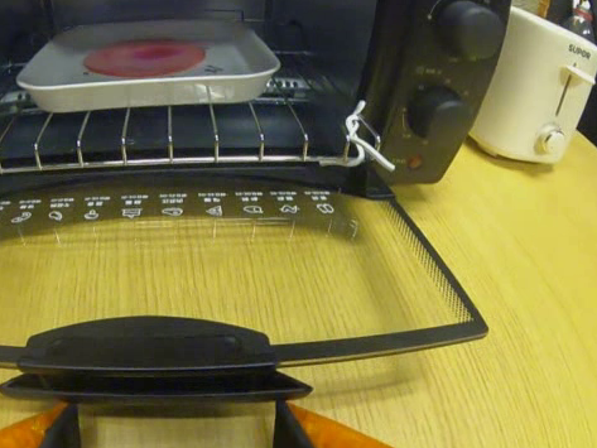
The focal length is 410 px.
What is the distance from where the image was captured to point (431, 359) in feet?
0.589

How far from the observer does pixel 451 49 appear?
0.652 feet

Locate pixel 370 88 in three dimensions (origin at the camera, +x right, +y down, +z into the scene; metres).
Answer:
(0.045, -0.086, 0.217)

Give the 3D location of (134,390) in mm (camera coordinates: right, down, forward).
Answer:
(-49, 62, 112)

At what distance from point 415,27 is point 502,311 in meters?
0.183

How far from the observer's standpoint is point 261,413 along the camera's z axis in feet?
0.489

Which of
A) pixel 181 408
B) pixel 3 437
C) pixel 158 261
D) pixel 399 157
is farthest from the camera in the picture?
pixel 399 157

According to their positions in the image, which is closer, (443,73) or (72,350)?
(72,350)

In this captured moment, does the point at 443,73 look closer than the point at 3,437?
No

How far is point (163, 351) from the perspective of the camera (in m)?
0.112

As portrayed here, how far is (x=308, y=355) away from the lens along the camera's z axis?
0.124m

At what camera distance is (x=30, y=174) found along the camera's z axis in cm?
19.4

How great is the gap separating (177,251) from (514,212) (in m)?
0.257

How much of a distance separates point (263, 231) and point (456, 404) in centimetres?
14.3

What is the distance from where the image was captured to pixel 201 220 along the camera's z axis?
0.215m

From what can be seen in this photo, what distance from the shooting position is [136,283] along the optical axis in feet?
0.585

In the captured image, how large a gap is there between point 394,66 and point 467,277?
14.2 centimetres

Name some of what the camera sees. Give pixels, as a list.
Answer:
- wire rack [136,134]
- wooden table [566,313]
